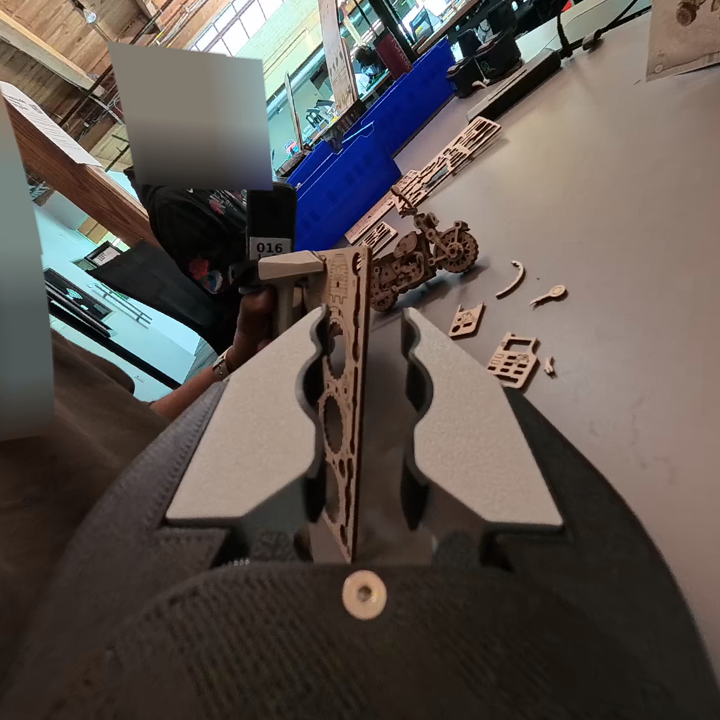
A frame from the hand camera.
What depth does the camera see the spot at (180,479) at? About 72 millimeters
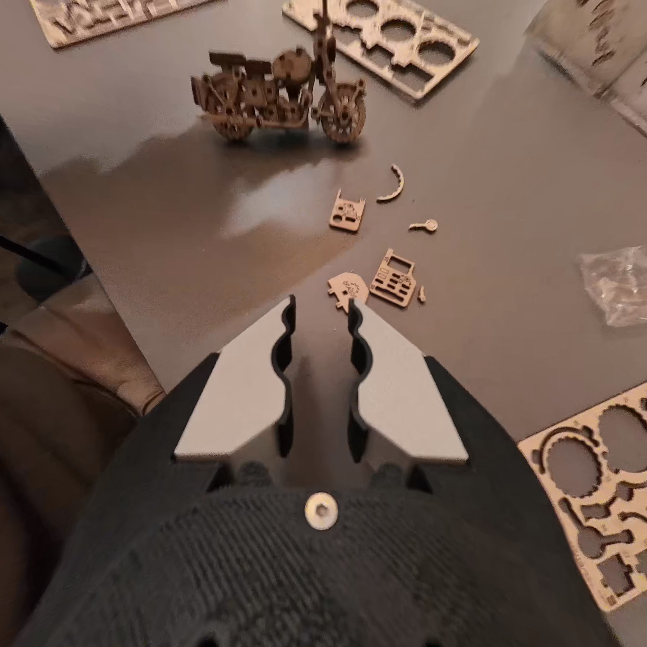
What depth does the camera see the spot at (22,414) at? About 167 millimeters
